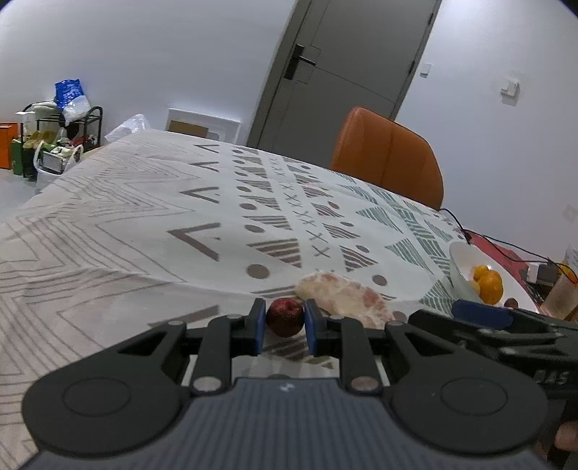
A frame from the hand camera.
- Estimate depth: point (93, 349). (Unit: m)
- Roughly 0.109 m from the viewpoint.
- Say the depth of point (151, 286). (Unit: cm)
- I'd say 16.1 cm.
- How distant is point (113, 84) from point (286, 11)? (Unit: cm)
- That's roughly 115.7 cm.
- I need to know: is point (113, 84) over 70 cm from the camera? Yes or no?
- yes
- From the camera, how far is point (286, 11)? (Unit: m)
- I'd say 1.154 m.
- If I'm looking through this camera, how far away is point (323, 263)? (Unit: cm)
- Maybe 24.9 cm.
